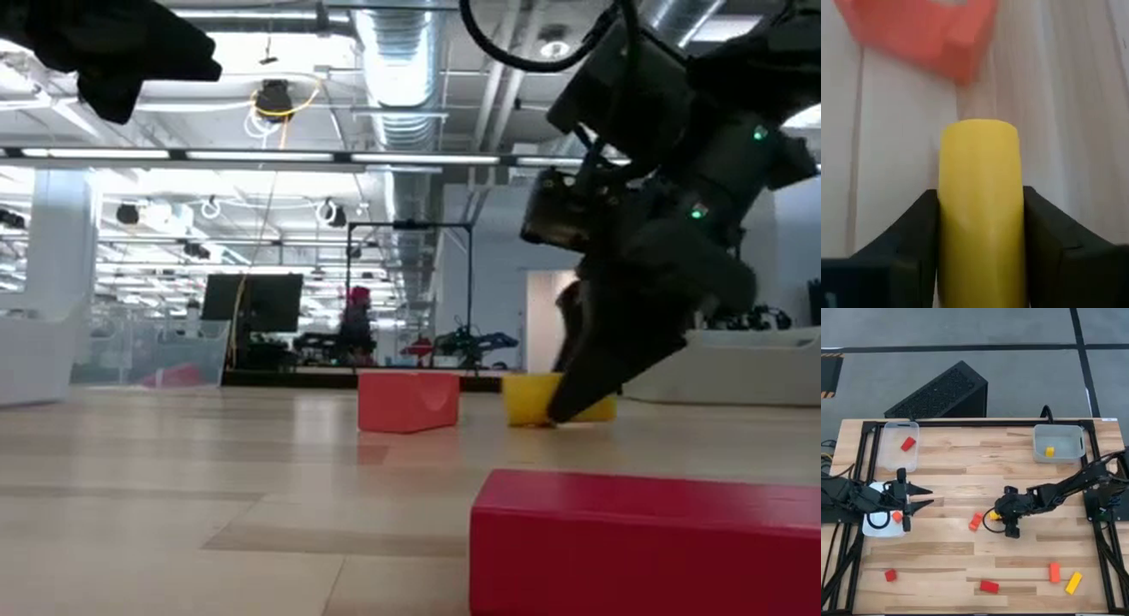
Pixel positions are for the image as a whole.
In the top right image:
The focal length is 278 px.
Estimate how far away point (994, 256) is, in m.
0.080
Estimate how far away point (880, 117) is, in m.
0.117
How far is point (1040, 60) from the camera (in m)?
0.120
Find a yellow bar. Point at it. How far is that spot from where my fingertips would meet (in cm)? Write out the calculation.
Where the fingertips would meet: at (969, 203), depth ~ 10.9 cm
Yellow bar: at (979, 205), depth ~ 8.3 cm
Forward = object depth - fingertip depth = 8.3 - 10.9 = -2.6 cm
Right of the fingertips ~ 0.1 cm
Down from the fingertips ~ -0.4 cm
Straight-line distance = sqrt(forward**2 + right**2 + down**2) = sqrt((-2.6)**2 + 0.1**2 + (-0.4)**2) = 2.6 cm
